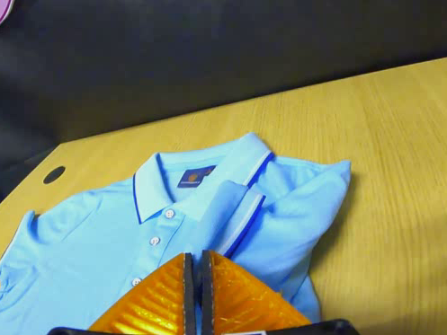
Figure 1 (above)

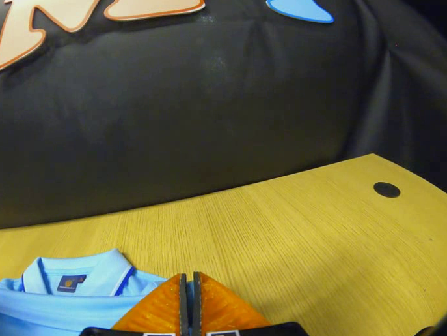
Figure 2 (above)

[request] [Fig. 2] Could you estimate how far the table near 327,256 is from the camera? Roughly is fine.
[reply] 19cm.
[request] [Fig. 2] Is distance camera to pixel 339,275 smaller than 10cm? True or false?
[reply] False.
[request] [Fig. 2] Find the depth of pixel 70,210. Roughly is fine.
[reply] 28cm.
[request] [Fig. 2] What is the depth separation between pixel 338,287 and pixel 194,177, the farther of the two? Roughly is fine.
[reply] 18cm.
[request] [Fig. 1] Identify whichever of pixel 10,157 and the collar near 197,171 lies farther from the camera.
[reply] Pixel 10,157.
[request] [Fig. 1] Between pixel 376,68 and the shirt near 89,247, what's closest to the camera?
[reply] The shirt near 89,247.
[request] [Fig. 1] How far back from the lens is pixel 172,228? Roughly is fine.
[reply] 26cm.
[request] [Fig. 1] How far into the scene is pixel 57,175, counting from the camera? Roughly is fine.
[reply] 45cm.
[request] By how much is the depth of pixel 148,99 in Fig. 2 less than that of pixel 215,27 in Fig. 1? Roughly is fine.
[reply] 7cm.
